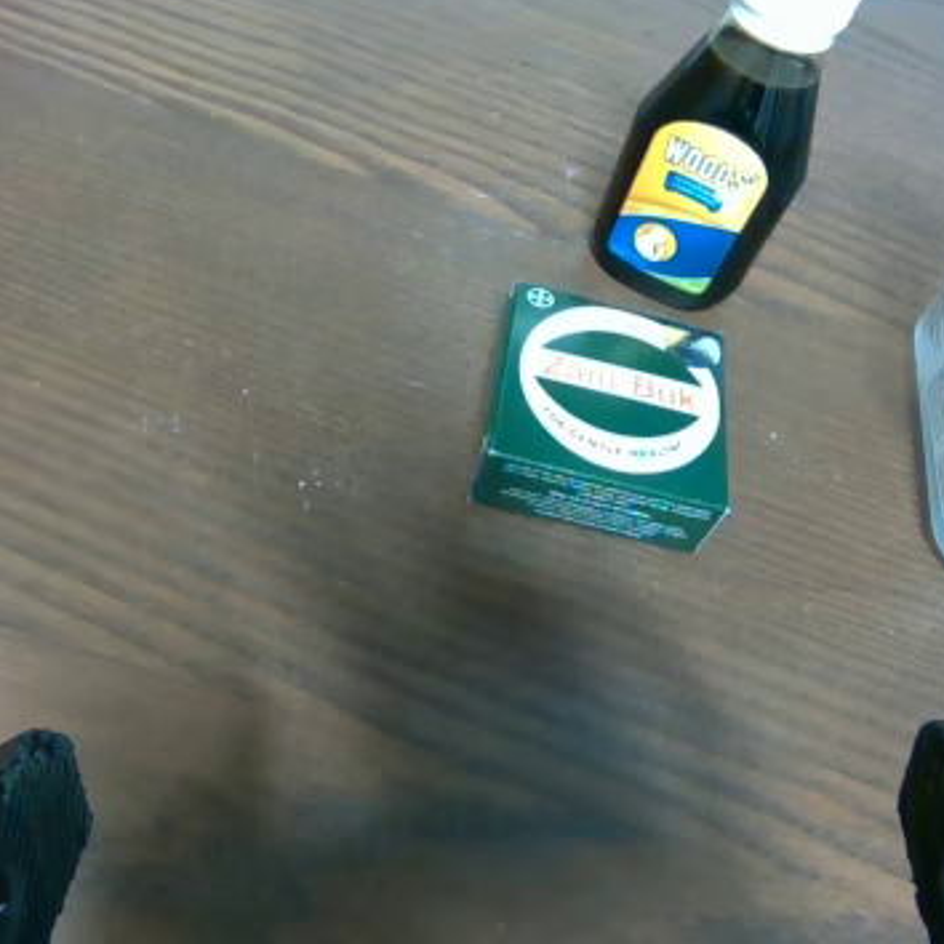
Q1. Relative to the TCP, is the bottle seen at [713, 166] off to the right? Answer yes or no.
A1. yes

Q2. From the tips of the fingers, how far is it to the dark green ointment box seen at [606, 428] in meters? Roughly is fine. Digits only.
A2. 0.14

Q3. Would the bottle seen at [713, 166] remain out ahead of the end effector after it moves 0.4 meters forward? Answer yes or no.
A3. no

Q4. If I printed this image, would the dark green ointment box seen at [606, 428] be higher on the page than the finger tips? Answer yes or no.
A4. yes

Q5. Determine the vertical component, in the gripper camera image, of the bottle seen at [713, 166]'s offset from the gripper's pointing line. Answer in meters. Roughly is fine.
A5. 0.04 up

